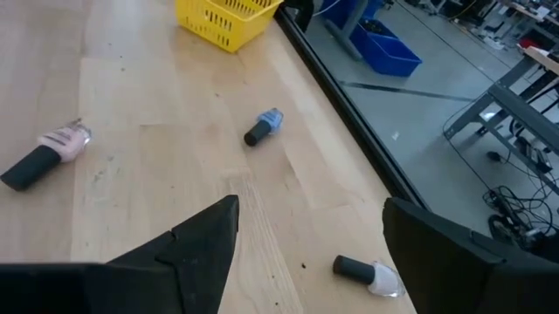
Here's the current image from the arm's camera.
If the gripper moved sideways into the pink bottle at (63, 142), which side of the gripper, left or right, would trail behind the contact, as the camera sees it? Format: JSON -> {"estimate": "right"}
As the wrist camera sees it, which direction, left or right, takes the gripper away from contact with the black cap at (41, 160)? Format: JSON -> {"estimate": "right"}
